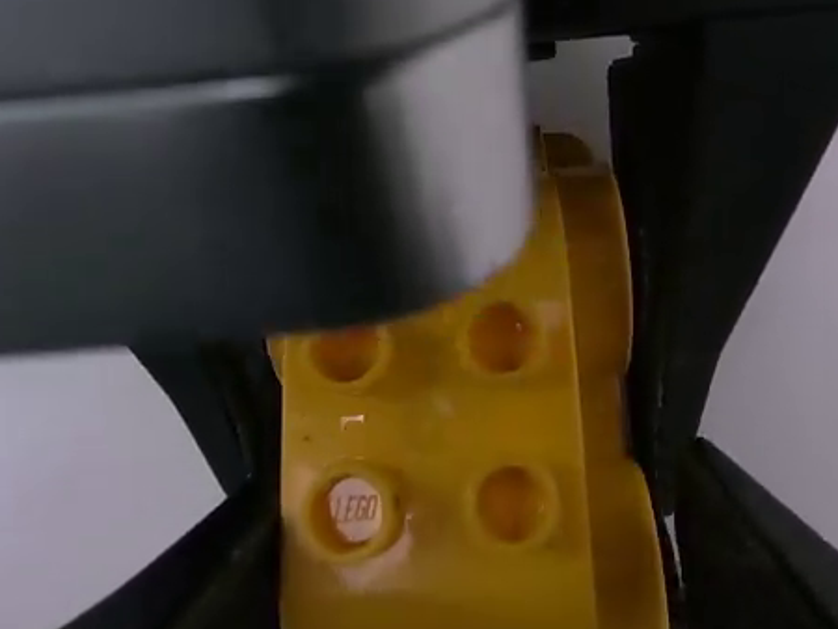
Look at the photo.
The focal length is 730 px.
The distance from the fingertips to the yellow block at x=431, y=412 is 0.017 metres.
